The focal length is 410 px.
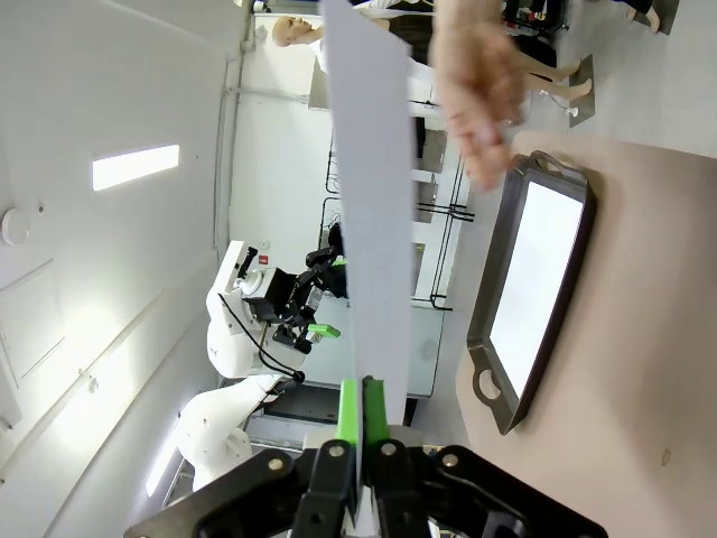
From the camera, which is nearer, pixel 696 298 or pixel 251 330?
pixel 696 298

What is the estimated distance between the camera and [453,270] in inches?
191.43

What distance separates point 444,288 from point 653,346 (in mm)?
4645

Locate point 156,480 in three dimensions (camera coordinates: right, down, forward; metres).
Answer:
(-1.838, 1.780, 3.001)

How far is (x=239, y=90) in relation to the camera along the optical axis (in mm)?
3989

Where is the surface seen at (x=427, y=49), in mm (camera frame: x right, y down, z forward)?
(325, -1137, 1741)

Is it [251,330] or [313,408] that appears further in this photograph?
[313,408]

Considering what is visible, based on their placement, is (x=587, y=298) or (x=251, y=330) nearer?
(x=587, y=298)

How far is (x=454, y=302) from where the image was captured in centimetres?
459.4

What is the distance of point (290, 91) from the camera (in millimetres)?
3999

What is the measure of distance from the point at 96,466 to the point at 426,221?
160.43 inches

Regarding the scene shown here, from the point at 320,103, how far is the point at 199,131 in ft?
4.402

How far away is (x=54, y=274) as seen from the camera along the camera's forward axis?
1.719 metres

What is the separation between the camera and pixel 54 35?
4.158ft

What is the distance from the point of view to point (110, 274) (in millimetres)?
2310

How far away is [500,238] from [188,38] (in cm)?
322.4

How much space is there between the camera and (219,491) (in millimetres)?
83

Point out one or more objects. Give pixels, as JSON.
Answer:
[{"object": "sheet", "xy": [376, 202]}]
